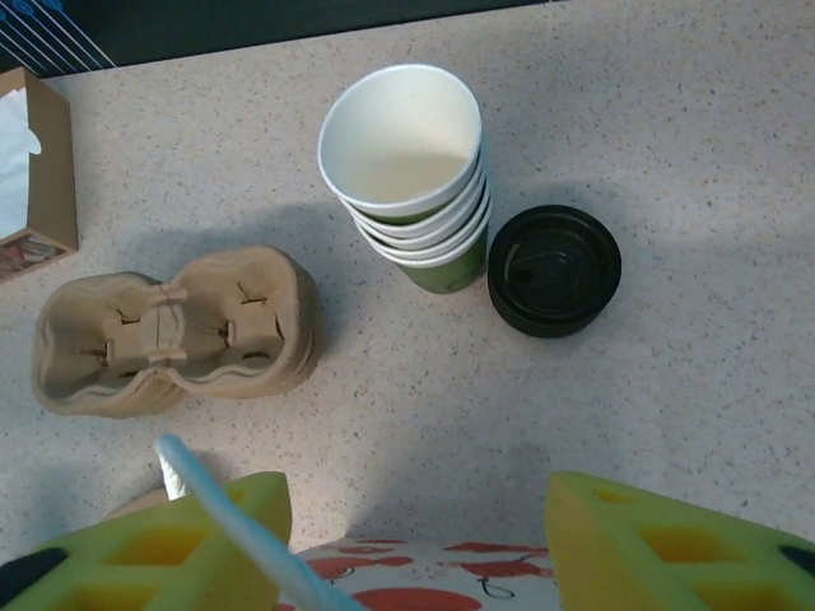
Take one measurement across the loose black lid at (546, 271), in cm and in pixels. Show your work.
True size ≈ 8.9 cm
Endpoints: (488, 271), (620, 271)
Size in the image = 620 - 488 = 132 px
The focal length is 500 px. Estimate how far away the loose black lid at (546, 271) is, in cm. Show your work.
Depth = focal length × true size / size in the image = 500 × 8.9 / 132 = 33.7 cm
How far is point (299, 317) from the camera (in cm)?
34.2
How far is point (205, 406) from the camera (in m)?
0.43
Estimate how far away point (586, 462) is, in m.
0.36
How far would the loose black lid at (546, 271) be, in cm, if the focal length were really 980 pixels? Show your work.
Depth = focal length × true size / size in the image = 980 × 8.9 / 132 = 66.1 cm
